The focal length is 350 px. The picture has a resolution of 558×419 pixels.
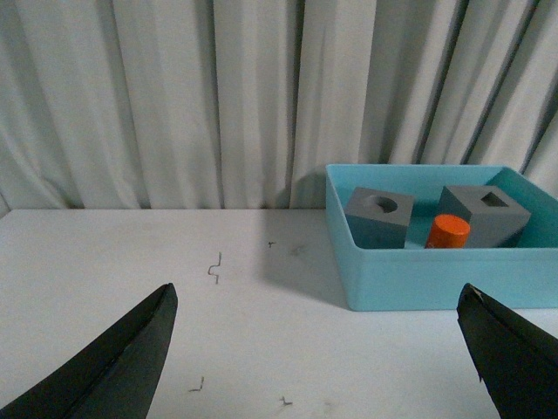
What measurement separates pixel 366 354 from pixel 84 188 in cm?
51.9

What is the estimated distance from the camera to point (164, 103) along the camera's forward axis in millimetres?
513

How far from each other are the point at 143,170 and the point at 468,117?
537 mm

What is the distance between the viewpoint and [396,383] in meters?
0.354

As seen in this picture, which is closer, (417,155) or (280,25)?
(280,25)

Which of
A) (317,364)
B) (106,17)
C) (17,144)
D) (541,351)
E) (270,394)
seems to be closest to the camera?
(541,351)

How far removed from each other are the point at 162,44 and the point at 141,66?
0.044 metres

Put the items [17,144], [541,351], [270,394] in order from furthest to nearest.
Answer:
[17,144]
[270,394]
[541,351]

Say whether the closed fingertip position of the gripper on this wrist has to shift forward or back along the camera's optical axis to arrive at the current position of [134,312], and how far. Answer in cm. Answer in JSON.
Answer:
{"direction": "back", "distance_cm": 1.8}

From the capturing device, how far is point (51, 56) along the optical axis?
46.8 cm

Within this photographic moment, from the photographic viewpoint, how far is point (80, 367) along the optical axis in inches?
2.64

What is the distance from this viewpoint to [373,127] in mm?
573

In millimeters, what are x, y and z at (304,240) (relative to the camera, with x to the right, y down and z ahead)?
(42, 42, 561)

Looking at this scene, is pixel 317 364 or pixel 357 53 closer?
pixel 317 364

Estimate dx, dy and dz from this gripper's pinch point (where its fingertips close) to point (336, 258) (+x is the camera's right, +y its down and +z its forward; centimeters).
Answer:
(7.7, 4.5, 42.2)

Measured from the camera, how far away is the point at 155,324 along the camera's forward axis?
0.085 m

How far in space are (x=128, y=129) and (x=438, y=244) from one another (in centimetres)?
49.2

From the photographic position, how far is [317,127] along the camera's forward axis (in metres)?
0.541

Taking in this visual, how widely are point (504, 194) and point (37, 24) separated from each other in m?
0.688

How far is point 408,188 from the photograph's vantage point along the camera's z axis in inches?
23.34

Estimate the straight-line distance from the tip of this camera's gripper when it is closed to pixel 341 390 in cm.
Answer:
29.6

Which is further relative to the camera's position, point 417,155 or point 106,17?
point 417,155

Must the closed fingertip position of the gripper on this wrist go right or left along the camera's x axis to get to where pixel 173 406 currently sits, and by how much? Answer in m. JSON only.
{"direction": "left", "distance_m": 0.110}

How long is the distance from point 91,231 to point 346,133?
1.465 feet

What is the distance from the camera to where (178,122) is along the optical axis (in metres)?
0.532

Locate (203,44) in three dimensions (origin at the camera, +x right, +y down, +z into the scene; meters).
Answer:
(-0.105, -0.235, 0.481)

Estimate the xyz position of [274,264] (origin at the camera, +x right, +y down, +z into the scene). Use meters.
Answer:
(-0.007, 0.074, 0.511)
